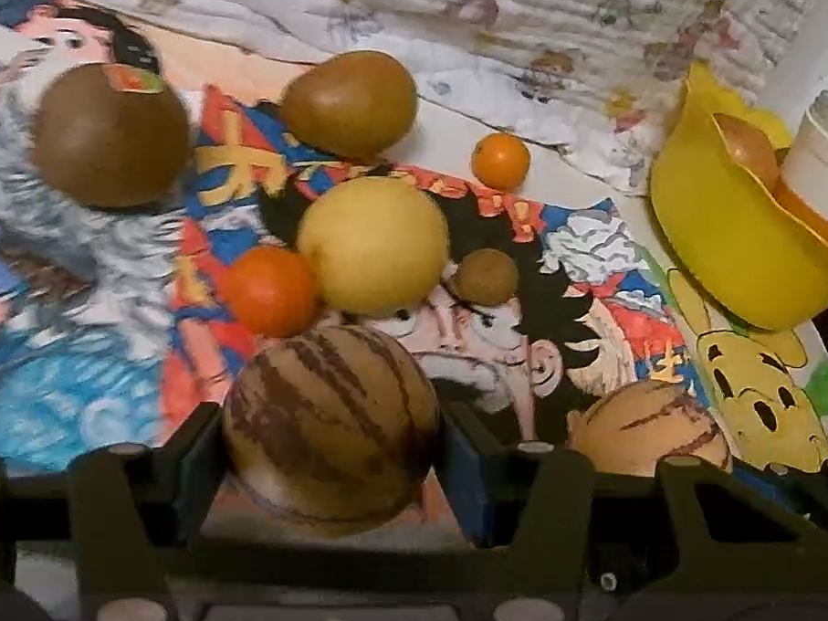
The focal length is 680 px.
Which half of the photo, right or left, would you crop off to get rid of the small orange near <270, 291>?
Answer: Left
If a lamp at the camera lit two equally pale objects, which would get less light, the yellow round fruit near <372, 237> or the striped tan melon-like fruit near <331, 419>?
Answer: The yellow round fruit
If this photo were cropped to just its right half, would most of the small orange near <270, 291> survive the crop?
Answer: No
